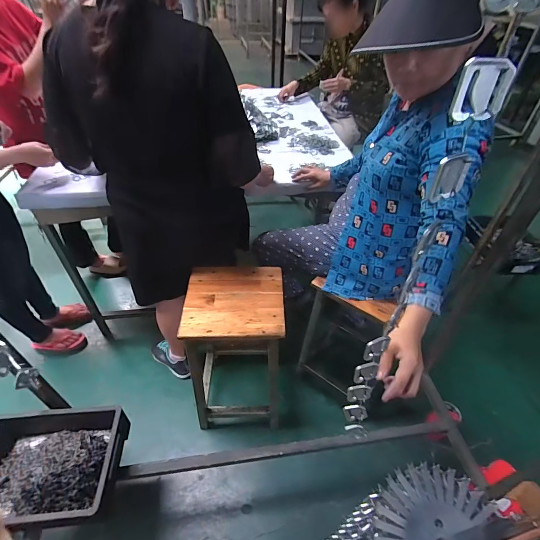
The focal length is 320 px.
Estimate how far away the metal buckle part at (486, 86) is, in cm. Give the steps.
Edges: (508, 59), (452, 120)
Physical span ~ 5.7 cm
Span in pixels = sqrt((508 - 452)**2 + (120 - 59)**2) = 83 px
Distance = focal length * physical span / span in pixels = 320 * 5.7 / 83 = 22.0 cm
